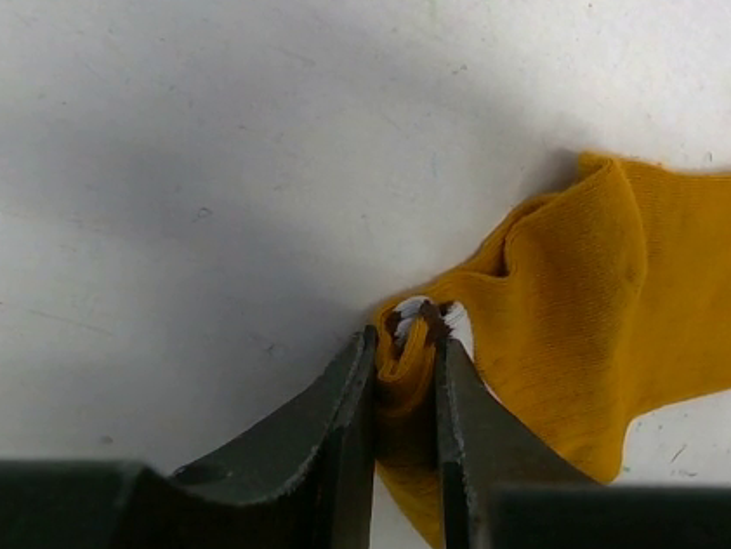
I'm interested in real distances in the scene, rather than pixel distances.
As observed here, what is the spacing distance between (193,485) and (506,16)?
0.385ft

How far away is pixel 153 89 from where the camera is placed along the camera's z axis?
0.392 ft

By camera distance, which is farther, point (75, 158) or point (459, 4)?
point (459, 4)

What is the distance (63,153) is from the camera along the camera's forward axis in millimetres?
117

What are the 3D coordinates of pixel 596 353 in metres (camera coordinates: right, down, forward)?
(0.060, 0.020, 0.171)

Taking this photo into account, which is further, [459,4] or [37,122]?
[459,4]

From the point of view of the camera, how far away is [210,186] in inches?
5.10

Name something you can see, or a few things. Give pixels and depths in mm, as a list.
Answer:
- mustard sock (717,268): 202 mm

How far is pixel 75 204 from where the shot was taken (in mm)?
120

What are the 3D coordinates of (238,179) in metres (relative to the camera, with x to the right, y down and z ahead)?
(-0.024, -0.018, 0.132)

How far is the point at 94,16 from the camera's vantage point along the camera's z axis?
0.112 m

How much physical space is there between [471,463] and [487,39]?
100 millimetres

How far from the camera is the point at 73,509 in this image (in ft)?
0.113

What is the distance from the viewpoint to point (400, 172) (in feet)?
0.482

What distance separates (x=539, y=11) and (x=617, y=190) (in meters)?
0.046

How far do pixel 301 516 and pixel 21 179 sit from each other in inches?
3.17

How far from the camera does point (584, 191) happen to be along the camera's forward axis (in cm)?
15.8

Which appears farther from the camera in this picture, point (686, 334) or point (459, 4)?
point (686, 334)
